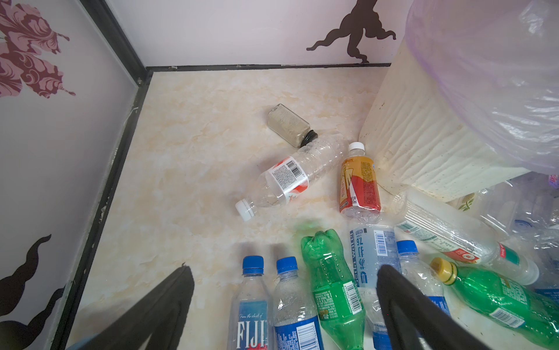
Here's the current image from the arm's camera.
Tell me the gap between the fingertips and the red-and-white label @ (290, 178). I need it in cm.
21.9 cm
distance left right from fingers to the brownish jar @ (288, 124)? I need it in cm.
1.4 cm right
In the wrist cam view, is the green bottle @ (332, 281) up or down from where the gripper points, and by how much? I need it in cm.
14.6 cm down
Project the fingertip-to-green bottle @ (332, 281) vector onto the approach axis: how long is it? I need it in cm.
10.0 cm
How far would the fingers have to move in a straight line to touch the orange-red labelled bottle @ (360, 181)? I need it in cm.
26.0 cm
Could you work out how far sideways the hand has to go to line up with the green bottle @ (332, 281)? I need it in cm.
6.5 cm right
gripper pushed 70 cm where it points... still short of the brownish jar @ (288, 124)? Write 1 for yes and 0 for no.
0
